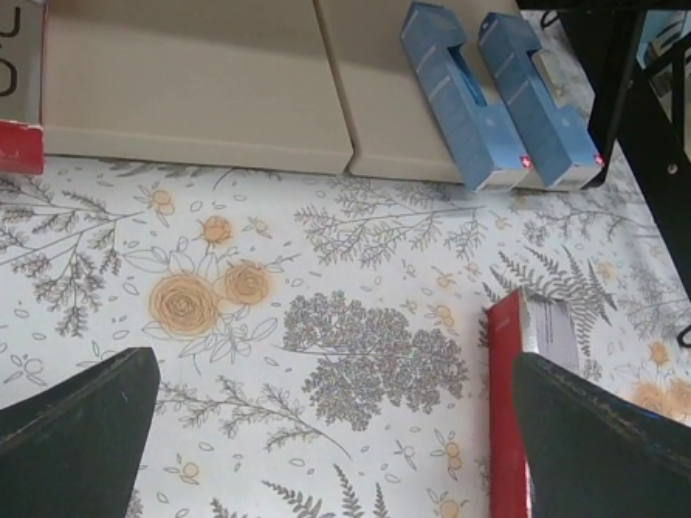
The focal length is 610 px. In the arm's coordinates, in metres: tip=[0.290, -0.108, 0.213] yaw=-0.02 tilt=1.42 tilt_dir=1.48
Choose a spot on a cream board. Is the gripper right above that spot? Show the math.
Cream board: at (186, 53)
Where the gripper would land: (171, 502)
Gap right in the picture ≈ -0.037 m (measured in the arm's xy plane; from this camera angle, the point appears right of the landing spot)
Gap up in the picture ≈ 0.270 m
Picture right, in the arm's axes = (cos(yaw), sin(yaw)) = (cos(-0.02), sin(-0.02)) = (1.000, -0.020)
Picture up, in the arm's axes = (-sin(yaw), cos(yaw)) = (0.020, 1.000)
Move = gap right * picture right + gap up * picture up = -0.037 * (1.000, -0.020) + 0.270 * (0.020, 1.000) = (-0.032, 0.271) m
New position = tip + move = (0.290, -0.108) + (-0.032, 0.271) = (0.258, 0.163) m
Length of the move = sqrt((-0.032)^2 + 0.271^2) = 0.273 m
Lined up (within 0.02 m)? 0.273 >= 0.02, so no
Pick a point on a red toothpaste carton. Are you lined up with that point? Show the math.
Red toothpaste carton: at (530, 323)
Where the gripper would land: (171, 502)
Gap right in the picture ≈ 0.211 m
Gap up in the picture ≈ 0.125 m
Picture right, in the arm's axes = (cos(yaw), sin(yaw)) = (cos(-0.02), sin(-0.02)) = (1.000, -0.020)
Picture up, in the arm's axes = (-sin(yaw), cos(yaw)) = (0.020, 1.000)
Move = gap right * picture right + gap up * picture up = 0.211 * (1.000, -0.020) + 0.125 * (0.020, 1.000) = (0.213, 0.121) m
New position = tip + move = (0.290, -0.108) + (0.213, 0.121) = (0.503, 0.013) m
Length of the move = sqrt(0.213^2 + 0.121^2) = 0.245 m
Lined up (within 0.02 m)? 0.245 >= 0.02, so no
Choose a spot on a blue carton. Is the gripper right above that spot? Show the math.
Blue carton: at (479, 131)
Where the gripper would land: (171, 502)
Gap right in the picture ≈ 0.165 m
Gap up in the picture ≈ 0.254 m
Picture right, in the arm's axes = (cos(yaw), sin(yaw)) = (cos(-0.02), sin(-0.02)) = (1.000, -0.020)
Picture up, in the arm's axes = (-sin(yaw), cos(yaw)) = (0.020, 1.000)
Move = gap right * picture right + gap up * picture up = 0.165 * (1.000, -0.020) + 0.254 * (0.020, 1.000) = (0.170, 0.251) m
New position = tip + move = (0.290, -0.108) + (0.170, 0.251) = (0.460, 0.143) m
Length of the move = sqrt(0.170^2 + 0.251^2) = 0.303 m
Lined up (within 0.02 m)? 0.303 >= 0.02, so no
